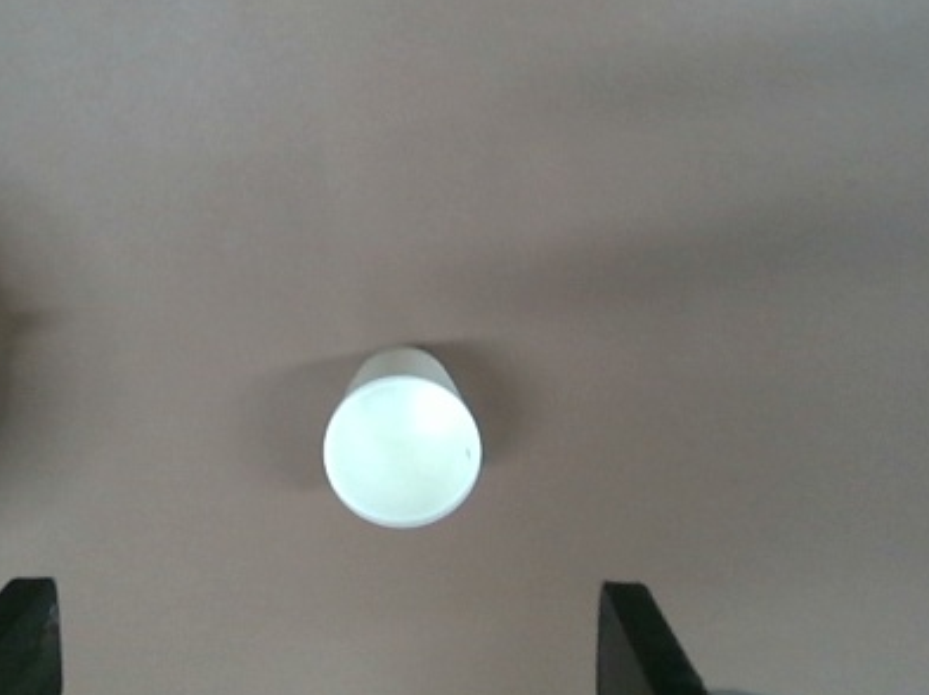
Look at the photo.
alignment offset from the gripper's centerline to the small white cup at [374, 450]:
5 millimeters to the right, 40 millimeters down
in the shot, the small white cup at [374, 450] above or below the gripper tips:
above
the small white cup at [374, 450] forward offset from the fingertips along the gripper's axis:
269 millimeters
